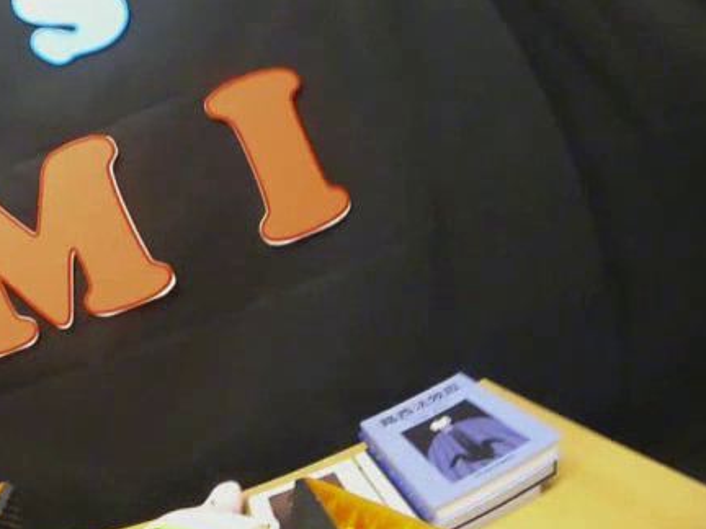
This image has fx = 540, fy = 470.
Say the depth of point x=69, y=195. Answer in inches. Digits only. 29.5
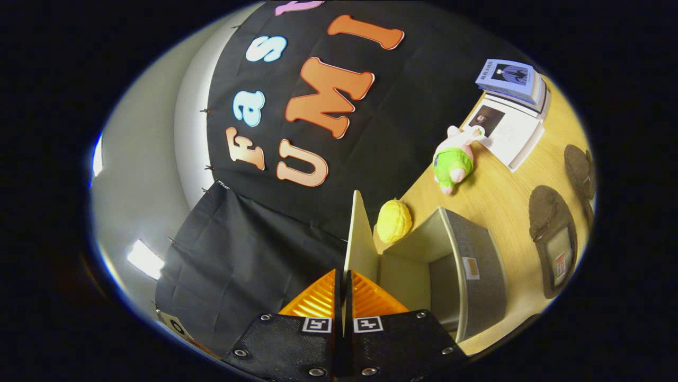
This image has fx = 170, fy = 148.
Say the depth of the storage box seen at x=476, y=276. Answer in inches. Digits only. 5.9
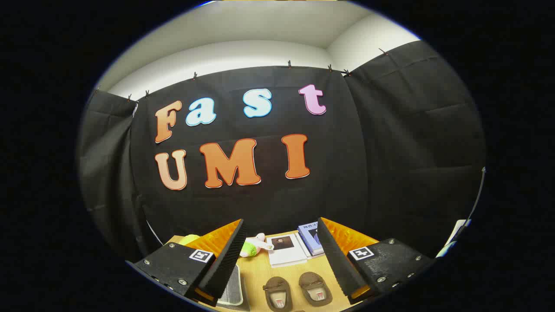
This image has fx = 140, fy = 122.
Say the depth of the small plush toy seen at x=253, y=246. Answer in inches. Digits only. 20.8
